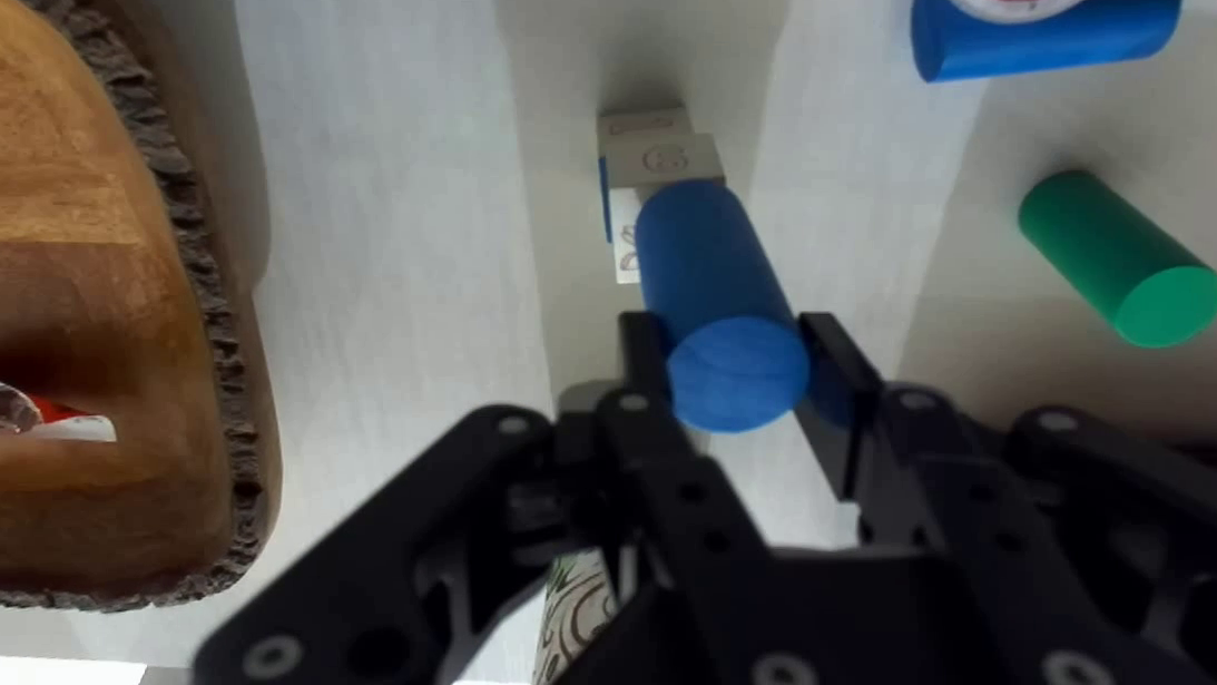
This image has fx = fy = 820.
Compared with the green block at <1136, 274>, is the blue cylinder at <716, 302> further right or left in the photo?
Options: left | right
left
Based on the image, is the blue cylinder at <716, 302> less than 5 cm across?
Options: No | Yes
Yes
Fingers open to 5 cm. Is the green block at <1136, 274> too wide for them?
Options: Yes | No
No
